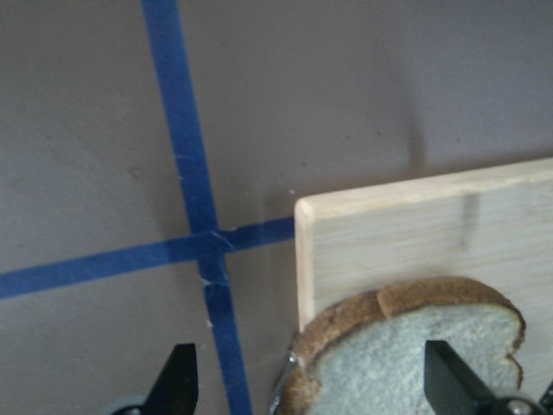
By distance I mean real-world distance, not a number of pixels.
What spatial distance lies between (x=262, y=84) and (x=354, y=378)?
111mm

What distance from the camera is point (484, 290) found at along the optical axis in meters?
0.152

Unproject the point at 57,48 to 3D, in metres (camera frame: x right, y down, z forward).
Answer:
(-0.062, -0.045, 0.113)

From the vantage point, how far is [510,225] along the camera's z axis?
0.154 meters

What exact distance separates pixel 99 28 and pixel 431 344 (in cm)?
14.6

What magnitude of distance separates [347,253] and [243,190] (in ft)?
0.142

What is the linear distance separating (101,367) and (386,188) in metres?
0.130

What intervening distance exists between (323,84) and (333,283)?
0.229 ft

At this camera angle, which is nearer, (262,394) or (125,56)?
(125,56)

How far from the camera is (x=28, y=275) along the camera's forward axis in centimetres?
13.6

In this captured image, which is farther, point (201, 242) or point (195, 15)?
point (201, 242)

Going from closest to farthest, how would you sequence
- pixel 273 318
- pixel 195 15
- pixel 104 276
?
1. pixel 195 15
2. pixel 104 276
3. pixel 273 318

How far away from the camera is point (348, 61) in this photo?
132 mm

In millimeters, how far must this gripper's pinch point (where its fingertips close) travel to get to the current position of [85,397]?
91

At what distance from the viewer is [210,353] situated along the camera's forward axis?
0.166 metres

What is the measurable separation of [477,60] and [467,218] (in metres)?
0.056

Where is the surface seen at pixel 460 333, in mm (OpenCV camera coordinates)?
(69, 48, 152)

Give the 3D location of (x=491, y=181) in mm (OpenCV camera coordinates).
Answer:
(78, -9, 148)

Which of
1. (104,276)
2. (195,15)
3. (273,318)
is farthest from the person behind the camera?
(273,318)

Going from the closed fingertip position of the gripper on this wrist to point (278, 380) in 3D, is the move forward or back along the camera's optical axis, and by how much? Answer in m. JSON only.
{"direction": "forward", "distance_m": 0.020}

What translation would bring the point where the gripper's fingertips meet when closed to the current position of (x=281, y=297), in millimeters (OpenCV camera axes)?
(-11, -21, 3)

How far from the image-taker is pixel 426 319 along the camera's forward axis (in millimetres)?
145

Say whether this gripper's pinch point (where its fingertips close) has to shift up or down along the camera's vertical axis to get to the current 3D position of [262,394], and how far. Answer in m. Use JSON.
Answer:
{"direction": "down", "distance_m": 0.027}

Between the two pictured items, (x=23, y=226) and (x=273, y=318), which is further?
(x=273, y=318)

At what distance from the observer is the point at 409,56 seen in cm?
13.6

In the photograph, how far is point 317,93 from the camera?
0.134 metres

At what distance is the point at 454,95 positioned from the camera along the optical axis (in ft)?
0.475
